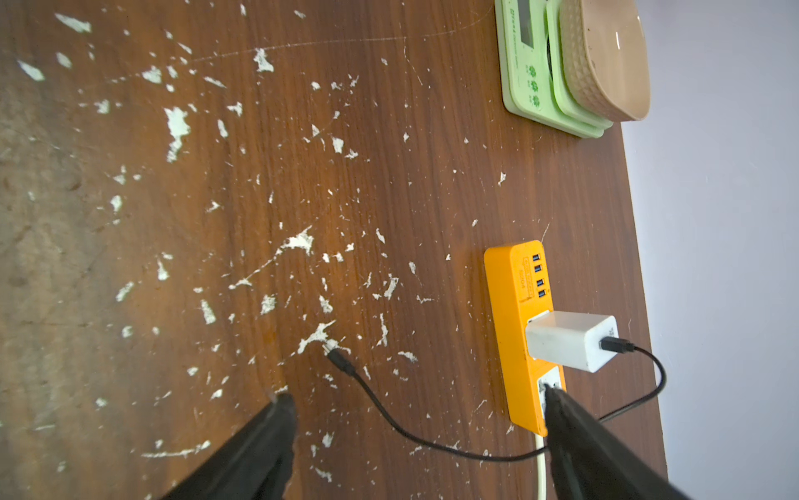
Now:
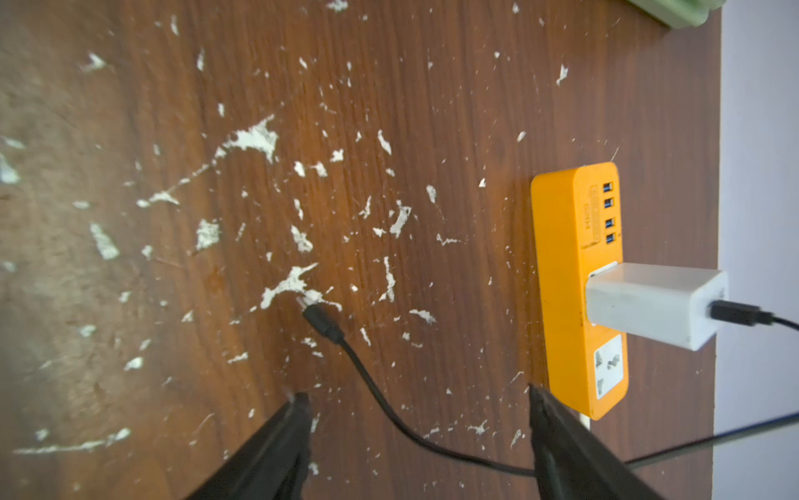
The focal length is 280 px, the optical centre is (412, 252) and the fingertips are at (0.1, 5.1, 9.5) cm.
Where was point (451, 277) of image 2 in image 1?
[427, 326]
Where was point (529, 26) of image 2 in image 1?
[476, 150]
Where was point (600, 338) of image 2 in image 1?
[540, 369]
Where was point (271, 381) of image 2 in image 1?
[302, 407]
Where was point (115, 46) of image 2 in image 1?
[226, 195]
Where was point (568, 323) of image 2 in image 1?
[516, 358]
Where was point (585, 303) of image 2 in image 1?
[526, 342]
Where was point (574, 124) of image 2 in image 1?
[513, 210]
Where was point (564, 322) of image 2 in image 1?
[513, 358]
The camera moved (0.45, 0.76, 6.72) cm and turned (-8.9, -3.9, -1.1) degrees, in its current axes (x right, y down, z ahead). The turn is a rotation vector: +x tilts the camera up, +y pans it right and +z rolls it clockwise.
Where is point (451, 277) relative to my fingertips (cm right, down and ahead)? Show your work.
Match in image 1: (427, 326)
Lens distortion: small
Corrected for the turn = (427, 326) rotated by (8.9, 3.9, 1.1) degrees = (445, 282)
Shift in x = 445 - 451 = -6 px, too small to triangulate
Depth: about 16.6 cm
Right of the camera = (x - centre x) * depth / focal length = (451 - 412) * 16.6 / 280 = 2.3 cm
Down from the camera = (y - centre y) * depth / focal length = (277 - 252) * 16.6 / 280 = 1.5 cm
Offset = (right, down, depth) - fingertips = (2.3, 1.5, 16.6) - (0.1, 5.1, 9.5) = (2.2, -3.6, 7.1) cm
Is that point where the fingertips would close? no
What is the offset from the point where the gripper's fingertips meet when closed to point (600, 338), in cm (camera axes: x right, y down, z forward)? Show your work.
Match in image 1: (540, 369)
Lens distortion: small
Corrected for the turn = (540, 369) rotated by (8.9, 3.9, 1.1) degrees = (555, 326)
Shift in x = 555 - 600 = -45 px
Pixels from centre = 555 - 412 = 143 px
Depth = (focal length * move right - pixels from centre * move ahead) / shift = (280 * 0.45 - 143 * 6.72) / (-45) = (126 - 960.96) / (-45) = -834.96 / (-45) = 18.6 cm
Right of the camera: about 12.4 cm
Down from the camera: about 5.3 cm
Offset = (right, down, depth) - fingertips = (12.4, 5.3, 18.6) - (0.1, 5.1, 9.5) = (12.3, 0.2, 9.1) cm
Is that point where the fingertips would close? no
